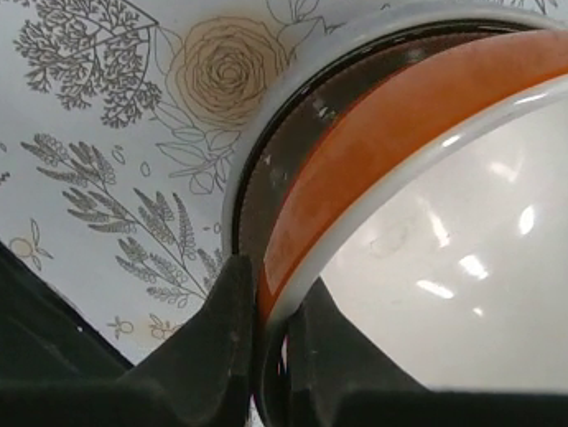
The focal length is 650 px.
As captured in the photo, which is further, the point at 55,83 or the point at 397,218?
the point at 55,83

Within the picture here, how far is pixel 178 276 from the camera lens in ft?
0.824

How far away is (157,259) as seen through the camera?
24.7cm

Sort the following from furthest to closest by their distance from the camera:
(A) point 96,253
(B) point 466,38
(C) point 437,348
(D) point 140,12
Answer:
1. (A) point 96,253
2. (D) point 140,12
3. (C) point 437,348
4. (B) point 466,38

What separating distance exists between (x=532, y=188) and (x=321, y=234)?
0.080 m

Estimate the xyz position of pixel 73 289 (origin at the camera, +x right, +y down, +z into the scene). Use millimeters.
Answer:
(-82, 29, 251)

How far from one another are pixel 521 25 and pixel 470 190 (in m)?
0.041

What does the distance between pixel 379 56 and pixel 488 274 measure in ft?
0.221

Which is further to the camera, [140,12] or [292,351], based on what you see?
[140,12]

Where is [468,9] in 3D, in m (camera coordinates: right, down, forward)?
(0.042, -0.046, 0.145)

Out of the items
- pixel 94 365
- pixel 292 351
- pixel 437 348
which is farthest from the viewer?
pixel 94 365

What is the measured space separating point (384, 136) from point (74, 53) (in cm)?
13.6

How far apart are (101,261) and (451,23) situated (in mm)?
160

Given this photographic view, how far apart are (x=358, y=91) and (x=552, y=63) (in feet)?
0.162

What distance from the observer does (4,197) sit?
0.230 meters

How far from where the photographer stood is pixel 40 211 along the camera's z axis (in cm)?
23.4

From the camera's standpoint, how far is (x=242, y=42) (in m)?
0.209

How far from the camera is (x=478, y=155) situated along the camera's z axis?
0.507 ft

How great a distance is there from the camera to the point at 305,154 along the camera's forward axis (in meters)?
0.143

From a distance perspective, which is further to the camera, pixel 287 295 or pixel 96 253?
pixel 96 253

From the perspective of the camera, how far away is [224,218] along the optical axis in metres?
0.166

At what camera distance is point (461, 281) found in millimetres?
173

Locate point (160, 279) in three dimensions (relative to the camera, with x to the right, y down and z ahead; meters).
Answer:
(-0.048, 0.025, 0.252)
